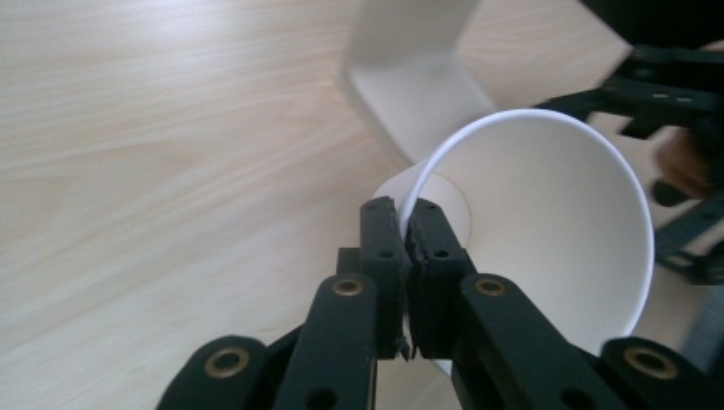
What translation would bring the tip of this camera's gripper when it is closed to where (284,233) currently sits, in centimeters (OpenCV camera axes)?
(-4.9, 0.7, 7.5)

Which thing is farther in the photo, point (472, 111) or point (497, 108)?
point (497, 108)

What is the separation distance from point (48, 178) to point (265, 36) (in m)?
0.16

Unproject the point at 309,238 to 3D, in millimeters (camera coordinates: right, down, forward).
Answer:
(-27, 17, 191)

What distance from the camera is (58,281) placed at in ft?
0.49

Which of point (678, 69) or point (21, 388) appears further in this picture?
point (678, 69)

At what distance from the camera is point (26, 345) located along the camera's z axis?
137mm

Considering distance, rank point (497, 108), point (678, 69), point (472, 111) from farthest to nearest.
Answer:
point (497, 108) > point (472, 111) > point (678, 69)

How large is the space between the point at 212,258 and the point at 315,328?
12.7 cm

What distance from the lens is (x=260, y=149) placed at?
209 mm

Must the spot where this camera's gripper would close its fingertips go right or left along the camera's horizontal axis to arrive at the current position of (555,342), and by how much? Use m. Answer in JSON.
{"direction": "right", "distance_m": 0.020}

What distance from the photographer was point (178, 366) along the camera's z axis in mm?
147

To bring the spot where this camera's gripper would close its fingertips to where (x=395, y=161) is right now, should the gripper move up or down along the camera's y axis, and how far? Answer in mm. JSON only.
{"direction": "up", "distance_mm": 35}

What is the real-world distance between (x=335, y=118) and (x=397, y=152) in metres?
0.04

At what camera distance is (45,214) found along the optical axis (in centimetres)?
16.0

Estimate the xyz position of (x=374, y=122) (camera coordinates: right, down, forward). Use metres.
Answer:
(0.008, -0.054, 0.239)

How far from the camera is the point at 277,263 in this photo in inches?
7.06

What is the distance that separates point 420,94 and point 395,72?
0.078 ft

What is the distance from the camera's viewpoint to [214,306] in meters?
0.16

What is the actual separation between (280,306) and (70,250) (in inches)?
3.62

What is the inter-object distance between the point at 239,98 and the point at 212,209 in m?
0.08

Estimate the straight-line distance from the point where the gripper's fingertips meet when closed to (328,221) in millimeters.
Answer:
90

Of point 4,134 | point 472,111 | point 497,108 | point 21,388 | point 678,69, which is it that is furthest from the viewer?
point 497,108

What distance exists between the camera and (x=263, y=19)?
0.26 meters

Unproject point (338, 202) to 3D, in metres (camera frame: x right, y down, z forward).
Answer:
(-0.013, -0.002, 0.208)

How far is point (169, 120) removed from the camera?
0.659 ft

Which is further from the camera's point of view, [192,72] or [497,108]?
[497,108]
